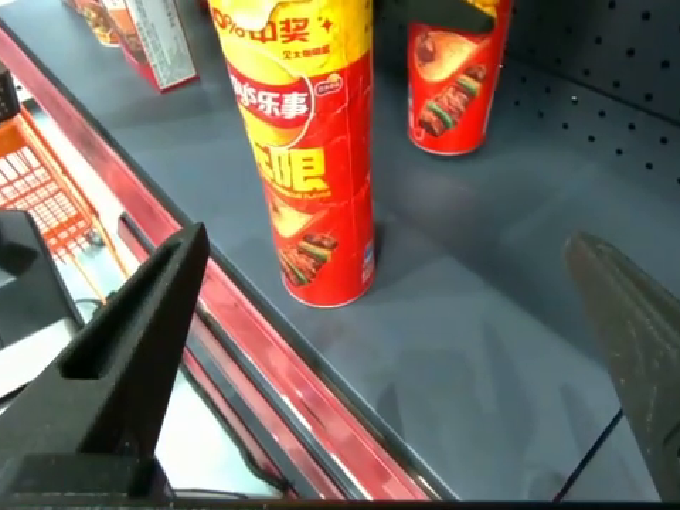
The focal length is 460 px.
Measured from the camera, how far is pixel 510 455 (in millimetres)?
251

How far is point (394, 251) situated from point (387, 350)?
0.268 ft

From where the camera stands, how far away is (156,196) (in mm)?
406

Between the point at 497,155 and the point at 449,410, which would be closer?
the point at 449,410

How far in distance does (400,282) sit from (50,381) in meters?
0.268

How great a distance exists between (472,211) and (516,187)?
0.160 ft

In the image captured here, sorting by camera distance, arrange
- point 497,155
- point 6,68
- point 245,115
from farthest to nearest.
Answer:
point 6,68, point 497,155, point 245,115

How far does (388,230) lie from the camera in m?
0.359

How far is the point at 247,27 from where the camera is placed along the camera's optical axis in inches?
6.63

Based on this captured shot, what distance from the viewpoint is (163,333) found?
9.4cm

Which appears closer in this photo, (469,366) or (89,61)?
(469,366)

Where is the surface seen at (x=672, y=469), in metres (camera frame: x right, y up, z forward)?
(0.059, -0.038, 0.080)

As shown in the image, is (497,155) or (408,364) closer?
(408,364)

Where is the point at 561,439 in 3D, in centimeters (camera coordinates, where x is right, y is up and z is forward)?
(12.4, -10.3, 25.4)

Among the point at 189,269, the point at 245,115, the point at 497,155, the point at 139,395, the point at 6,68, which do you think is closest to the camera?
the point at 139,395

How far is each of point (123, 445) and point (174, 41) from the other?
48.0cm

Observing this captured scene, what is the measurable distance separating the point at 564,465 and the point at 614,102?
0.283 m

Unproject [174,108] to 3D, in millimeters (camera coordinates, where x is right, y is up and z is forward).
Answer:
(-167, 149, 476)

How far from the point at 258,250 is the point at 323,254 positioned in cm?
9.9

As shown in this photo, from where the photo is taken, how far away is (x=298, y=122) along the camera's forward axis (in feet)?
0.651

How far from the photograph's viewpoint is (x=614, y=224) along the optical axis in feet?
1.157

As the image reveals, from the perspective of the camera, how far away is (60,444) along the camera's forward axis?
0.215 feet

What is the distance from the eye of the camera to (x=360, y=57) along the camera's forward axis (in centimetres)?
18.8
